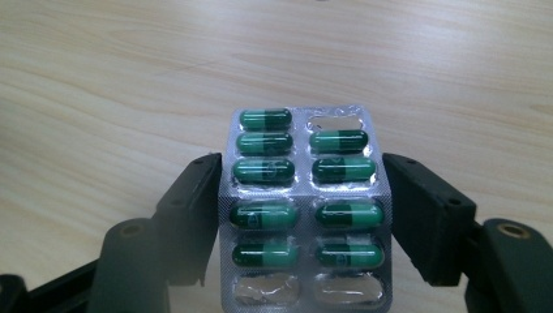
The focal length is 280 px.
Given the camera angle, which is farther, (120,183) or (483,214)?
(120,183)

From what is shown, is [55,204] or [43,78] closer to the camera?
[55,204]

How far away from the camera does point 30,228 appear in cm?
14.8

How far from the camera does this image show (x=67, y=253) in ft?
0.463

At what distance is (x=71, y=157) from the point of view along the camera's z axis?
165mm

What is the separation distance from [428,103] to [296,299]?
13.8 cm

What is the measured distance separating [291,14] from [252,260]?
7.24 inches

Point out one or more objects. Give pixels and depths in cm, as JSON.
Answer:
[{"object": "wooden table", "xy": [131, 78], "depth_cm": 18.9}]

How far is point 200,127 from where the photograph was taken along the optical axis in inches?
6.61

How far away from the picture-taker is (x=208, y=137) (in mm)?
164

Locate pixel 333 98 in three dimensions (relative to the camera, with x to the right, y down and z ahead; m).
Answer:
(0.034, -0.035, 0.170)

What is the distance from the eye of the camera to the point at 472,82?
168mm

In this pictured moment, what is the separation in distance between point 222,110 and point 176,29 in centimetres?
8.4

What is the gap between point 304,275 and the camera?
0.079 meters

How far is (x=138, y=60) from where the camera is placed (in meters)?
0.195

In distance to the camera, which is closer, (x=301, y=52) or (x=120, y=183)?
(x=120, y=183)

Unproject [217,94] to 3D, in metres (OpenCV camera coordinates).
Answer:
(-0.037, -0.039, 0.178)

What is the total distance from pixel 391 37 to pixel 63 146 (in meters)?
0.219
